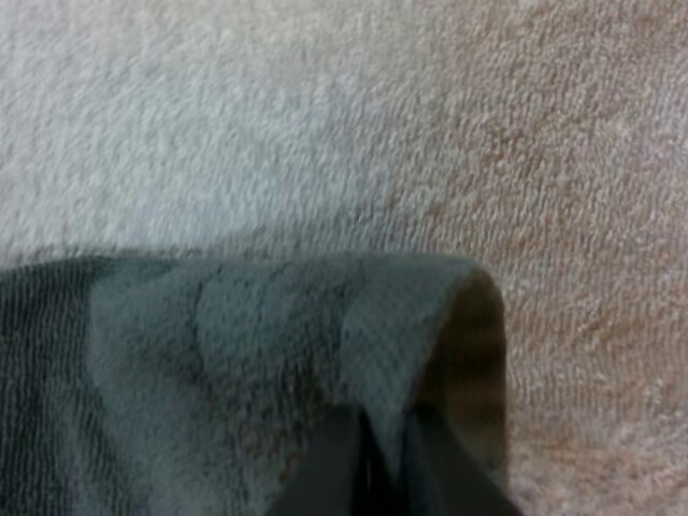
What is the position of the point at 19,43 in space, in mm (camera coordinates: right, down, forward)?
(-121, -82, 241)

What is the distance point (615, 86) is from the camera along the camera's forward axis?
21.5 centimetres

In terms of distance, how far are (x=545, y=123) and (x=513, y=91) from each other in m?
0.015

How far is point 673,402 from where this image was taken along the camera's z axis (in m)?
0.217

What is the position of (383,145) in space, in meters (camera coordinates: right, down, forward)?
(0.011, -0.042, 0.224)

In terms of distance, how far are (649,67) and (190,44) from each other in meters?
0.155

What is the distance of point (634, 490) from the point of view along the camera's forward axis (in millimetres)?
220

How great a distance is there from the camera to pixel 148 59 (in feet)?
0.768

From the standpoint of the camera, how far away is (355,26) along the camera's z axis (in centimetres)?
22.5

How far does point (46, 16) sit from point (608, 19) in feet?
0.645

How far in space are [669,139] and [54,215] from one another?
0.210 m

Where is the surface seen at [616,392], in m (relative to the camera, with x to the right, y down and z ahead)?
(0.089, 0.042, 0.221)

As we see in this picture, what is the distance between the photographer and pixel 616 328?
21.8 centimetres

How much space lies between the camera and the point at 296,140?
0.227 metres

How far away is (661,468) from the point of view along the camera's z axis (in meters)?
0.219

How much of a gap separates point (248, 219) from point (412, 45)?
81mm

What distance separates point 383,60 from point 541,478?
152 mm

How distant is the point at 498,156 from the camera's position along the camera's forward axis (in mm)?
220
